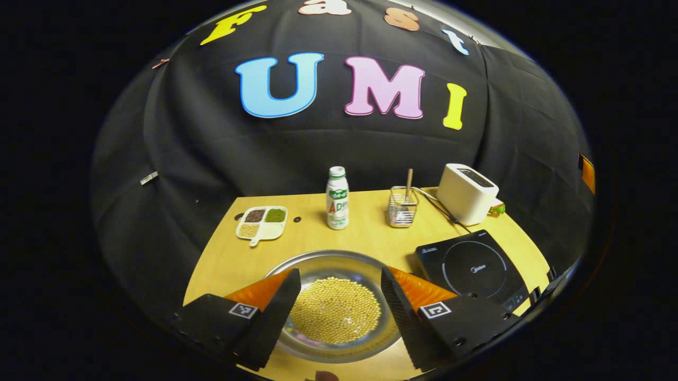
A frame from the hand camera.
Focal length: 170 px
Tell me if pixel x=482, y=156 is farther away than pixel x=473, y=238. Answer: Yep
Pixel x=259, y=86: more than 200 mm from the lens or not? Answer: Yep
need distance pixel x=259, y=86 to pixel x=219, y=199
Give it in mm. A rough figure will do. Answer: Somewhere around 579 mm.
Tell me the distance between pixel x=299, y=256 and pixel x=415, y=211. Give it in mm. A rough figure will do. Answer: Best guess: 339 mm.
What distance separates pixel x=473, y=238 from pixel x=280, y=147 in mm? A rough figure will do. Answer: 721 mm or so.
